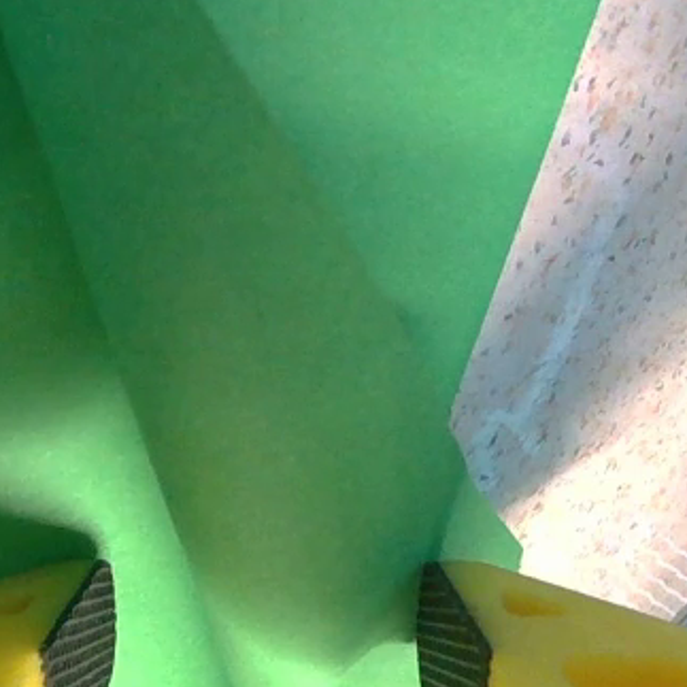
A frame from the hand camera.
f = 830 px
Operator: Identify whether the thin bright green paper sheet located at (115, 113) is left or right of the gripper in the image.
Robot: To bring the tool in line with the thin bright green paper sheet located at (115, 113), nudge it left.
